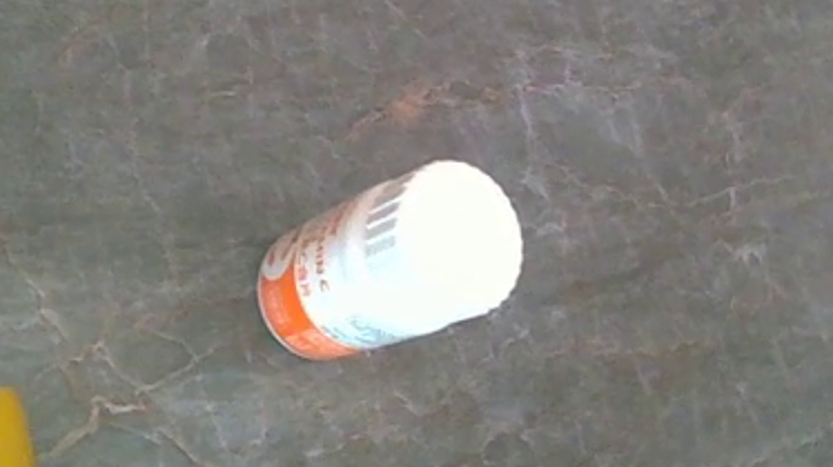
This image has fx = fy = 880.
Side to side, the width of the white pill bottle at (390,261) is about 4.1 cm.
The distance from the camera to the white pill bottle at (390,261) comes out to 22.1 cm.
